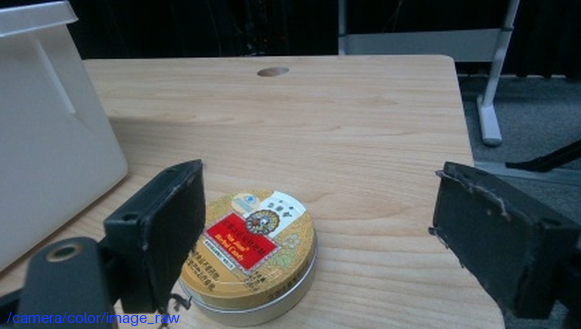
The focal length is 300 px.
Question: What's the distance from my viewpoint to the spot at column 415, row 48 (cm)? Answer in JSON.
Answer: {"answer_cm": 147.9}

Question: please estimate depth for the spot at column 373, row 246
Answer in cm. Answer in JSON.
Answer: {"answer_cm": 16.3}

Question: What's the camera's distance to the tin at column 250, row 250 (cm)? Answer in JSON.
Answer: {"answer_cm": 14.0}

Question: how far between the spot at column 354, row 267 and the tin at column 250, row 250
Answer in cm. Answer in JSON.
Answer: {"answer_cm": 5.5}

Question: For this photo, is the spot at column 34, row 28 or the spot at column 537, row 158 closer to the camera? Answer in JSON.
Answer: {"answer": "spot at column 34, row 28"}

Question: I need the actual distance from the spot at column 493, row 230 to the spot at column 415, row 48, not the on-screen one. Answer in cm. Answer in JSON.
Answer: {"answer_cm": 163.3}

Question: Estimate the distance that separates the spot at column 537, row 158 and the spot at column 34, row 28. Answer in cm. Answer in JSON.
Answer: {"answer_cm": 145.6}

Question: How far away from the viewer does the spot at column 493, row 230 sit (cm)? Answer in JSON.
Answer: {"answer_cm": 7.1}

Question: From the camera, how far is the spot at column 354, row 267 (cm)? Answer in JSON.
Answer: {"answer_cm": 15.3}

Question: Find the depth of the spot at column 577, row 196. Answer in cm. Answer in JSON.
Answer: {"answer_cm": 101.2}

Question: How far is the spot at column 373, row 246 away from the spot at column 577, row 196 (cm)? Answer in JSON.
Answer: {"answer_cm": 126.6}

